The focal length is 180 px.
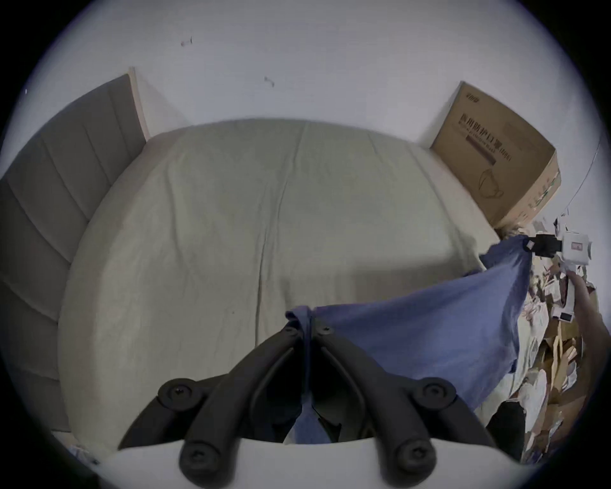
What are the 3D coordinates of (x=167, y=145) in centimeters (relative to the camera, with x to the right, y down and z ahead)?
(-51.2, -37.0, 47.1)

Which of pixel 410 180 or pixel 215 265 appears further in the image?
pixel 410 180

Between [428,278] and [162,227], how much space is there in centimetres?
54.7

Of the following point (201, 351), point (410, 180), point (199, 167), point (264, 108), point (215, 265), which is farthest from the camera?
point (264, 108)

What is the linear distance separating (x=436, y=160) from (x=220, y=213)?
98.2cm

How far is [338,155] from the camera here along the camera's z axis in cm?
50.0

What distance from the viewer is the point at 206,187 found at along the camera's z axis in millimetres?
359

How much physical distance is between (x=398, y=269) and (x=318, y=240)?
163 millimetres

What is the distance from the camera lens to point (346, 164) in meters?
0.479

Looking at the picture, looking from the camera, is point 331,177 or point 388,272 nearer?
point 388,272

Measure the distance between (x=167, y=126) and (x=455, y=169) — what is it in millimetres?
1407

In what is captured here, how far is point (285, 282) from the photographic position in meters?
0.270

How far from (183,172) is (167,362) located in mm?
440

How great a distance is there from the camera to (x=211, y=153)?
1.441 ft

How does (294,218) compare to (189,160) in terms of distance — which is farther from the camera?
(189,160)

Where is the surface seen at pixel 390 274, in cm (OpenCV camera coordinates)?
(15.5, 5.3, 30.3)

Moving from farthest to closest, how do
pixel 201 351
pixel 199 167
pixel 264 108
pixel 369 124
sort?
pixel 369 124
pixel 264 108
pixel 199 167
pixel 201 351

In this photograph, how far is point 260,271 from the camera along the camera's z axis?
10.81 inches

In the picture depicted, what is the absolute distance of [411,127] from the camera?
0.711m

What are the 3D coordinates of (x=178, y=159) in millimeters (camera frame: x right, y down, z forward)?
(-383, -258, 416)

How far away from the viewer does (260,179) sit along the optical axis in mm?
390

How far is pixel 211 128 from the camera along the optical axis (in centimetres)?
54.6

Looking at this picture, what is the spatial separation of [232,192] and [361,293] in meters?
0.323
